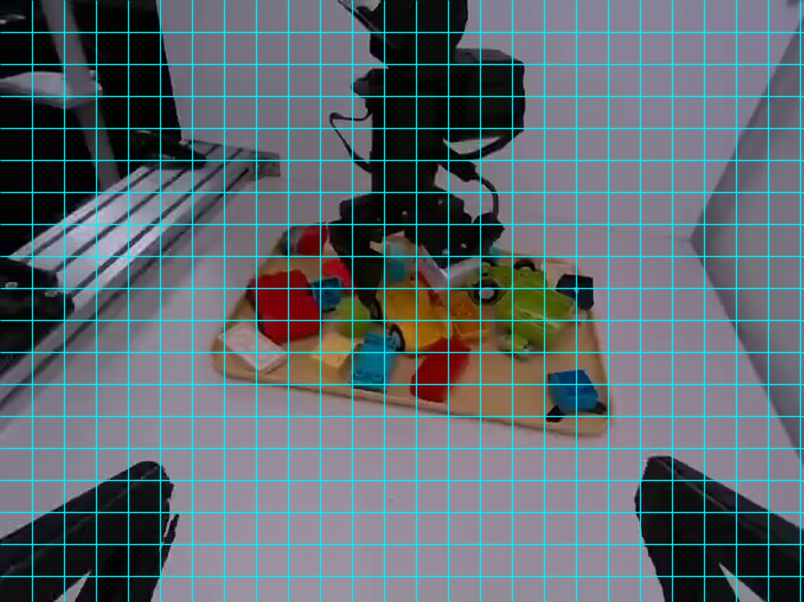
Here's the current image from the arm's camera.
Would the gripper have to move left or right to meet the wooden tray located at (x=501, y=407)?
Should be right.
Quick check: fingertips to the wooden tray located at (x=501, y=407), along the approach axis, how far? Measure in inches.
Approximately 11.5in.
